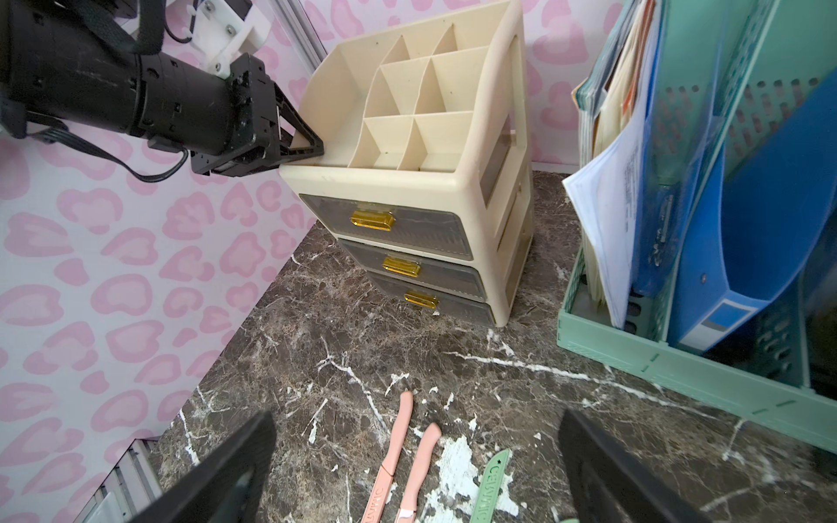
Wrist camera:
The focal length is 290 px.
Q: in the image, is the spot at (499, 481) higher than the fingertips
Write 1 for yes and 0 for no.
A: 0.
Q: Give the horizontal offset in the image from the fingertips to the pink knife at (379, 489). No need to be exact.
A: About 44 millimeters left.
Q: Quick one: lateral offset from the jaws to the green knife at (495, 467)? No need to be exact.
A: 86 millimeters right, roughly.
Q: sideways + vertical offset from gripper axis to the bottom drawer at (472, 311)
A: To line the gripper up with the bottom drawer at (472, 311) in its own frame, it should move 71 millimeters right and 132 millimeters down.
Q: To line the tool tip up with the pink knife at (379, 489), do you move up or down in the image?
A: Shift down, then it points at the pink knife at (379, 489).
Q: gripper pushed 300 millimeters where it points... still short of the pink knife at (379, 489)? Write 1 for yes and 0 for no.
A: 0
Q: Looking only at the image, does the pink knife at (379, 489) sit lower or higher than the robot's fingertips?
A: The pink knife at (379, 489) is lower in the image.
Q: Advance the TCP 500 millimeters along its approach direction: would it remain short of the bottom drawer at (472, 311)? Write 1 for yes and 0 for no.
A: 0
